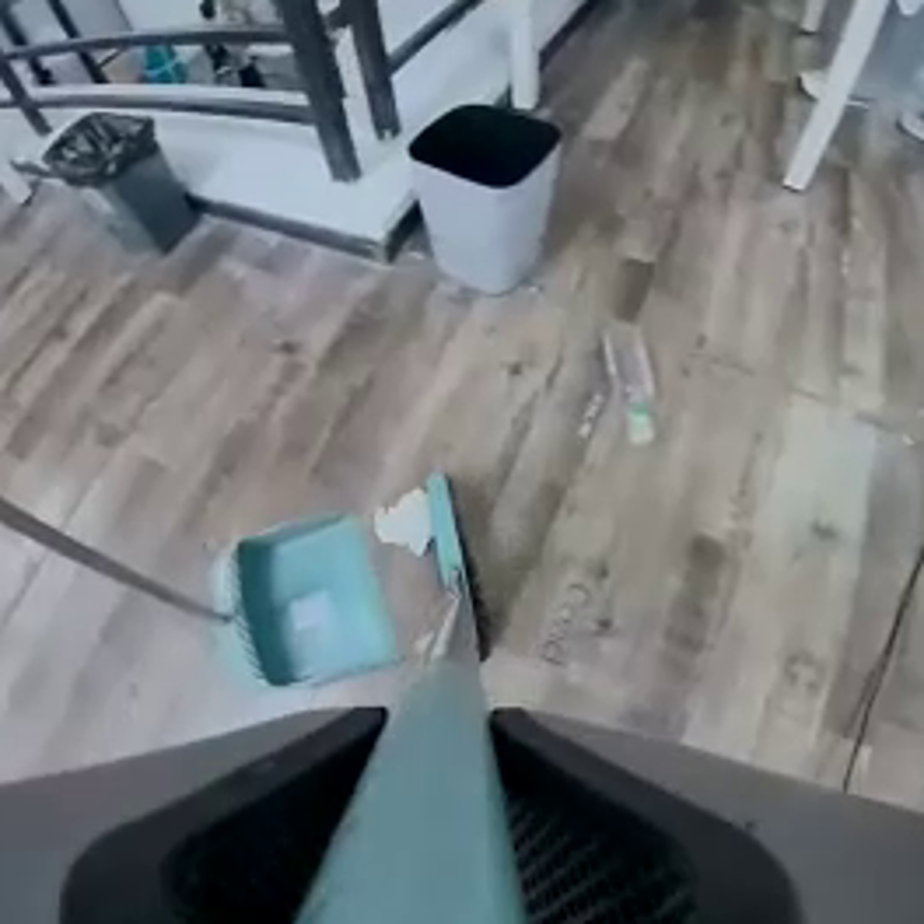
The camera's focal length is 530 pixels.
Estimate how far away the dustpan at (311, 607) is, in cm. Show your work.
Physical size ≈ 24.6 cm
Opposite edges: (290, 527), (330, 679)
Apparent size = √((330 - 290)² + (679 - 527)²) = 157 px
Distance = focal length · physical size / apparent size = 530 · 24.6 / 157 = 83.0 cm
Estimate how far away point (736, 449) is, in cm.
82.2
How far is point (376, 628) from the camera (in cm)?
76.4
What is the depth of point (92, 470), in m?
0.926
